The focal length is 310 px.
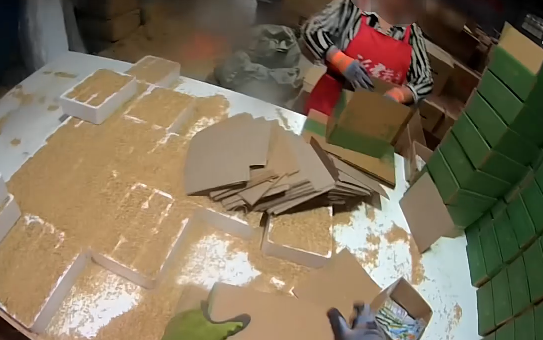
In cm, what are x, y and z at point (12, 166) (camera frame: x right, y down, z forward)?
(-84.8, -2.9, 74.6)

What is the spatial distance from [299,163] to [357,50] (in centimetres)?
69.0

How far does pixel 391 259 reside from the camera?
3.128 feet

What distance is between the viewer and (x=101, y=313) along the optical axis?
568 mm

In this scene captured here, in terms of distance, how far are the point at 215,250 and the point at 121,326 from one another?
1.052 ft

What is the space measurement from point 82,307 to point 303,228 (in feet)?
2.02

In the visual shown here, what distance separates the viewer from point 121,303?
1.976 ft

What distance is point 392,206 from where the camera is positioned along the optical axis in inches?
44.74

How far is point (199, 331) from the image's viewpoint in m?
0.39

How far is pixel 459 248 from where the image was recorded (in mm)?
1112

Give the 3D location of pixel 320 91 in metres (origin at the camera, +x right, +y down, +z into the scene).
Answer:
(0.247, -0.380, 1.445)

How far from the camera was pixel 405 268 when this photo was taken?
0.95 metres

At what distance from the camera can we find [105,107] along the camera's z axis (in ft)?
2.93

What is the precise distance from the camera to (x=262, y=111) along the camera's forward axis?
1296 mm

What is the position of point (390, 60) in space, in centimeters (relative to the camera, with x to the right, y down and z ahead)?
(53.5, -47.2, 120.7)
